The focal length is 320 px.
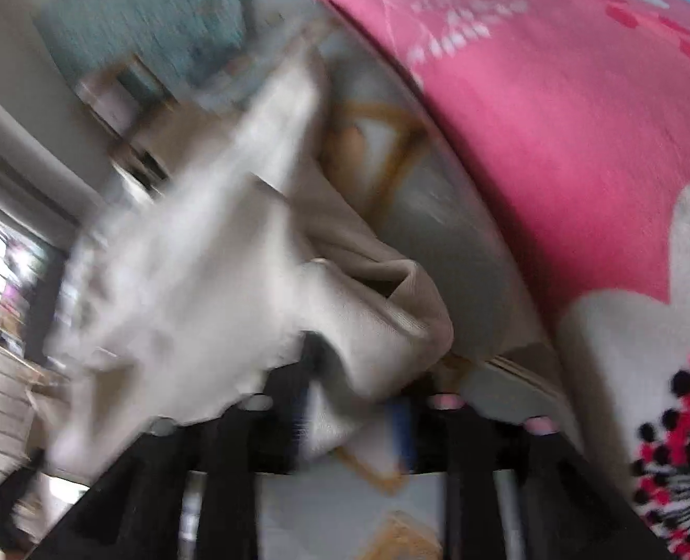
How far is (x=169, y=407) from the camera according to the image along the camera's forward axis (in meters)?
0.180

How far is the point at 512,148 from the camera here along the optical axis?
0.151 m

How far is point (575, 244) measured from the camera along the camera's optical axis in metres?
0.118

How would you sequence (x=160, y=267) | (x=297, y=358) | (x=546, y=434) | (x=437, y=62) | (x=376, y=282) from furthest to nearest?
(x=160, y=267) → (x=437, y=62) → (x=376, y=282) → (x=297, y=358) → (x=546, y=434)

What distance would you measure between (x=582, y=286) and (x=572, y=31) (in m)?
0.215

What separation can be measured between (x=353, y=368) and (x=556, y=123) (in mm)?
161

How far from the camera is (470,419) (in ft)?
0.227

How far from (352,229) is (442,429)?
0.101 m

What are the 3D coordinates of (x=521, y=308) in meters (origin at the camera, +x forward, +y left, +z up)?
(0.122, -0.075, -0.013)

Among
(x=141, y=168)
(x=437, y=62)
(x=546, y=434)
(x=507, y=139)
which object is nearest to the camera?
(x=546, y=434)

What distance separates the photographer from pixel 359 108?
21.2 cm

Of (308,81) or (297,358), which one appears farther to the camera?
(308,81)

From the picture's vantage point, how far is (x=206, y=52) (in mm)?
1370

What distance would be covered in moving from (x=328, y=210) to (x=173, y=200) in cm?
22.6

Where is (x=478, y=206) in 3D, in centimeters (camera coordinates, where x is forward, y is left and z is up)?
(15.2, -6.9, 3.8)

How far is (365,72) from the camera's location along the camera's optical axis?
0.235 m

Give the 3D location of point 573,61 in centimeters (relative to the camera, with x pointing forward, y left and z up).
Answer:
(13.2, -14.9, 14.0)

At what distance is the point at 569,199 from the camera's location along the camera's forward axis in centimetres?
12.2

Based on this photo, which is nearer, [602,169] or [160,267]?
[602,169]

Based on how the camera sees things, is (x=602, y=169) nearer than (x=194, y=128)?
Yes

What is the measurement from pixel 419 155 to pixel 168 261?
0.212 metres

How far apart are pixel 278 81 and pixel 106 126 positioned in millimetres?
1586

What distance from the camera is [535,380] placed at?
4.19 inches
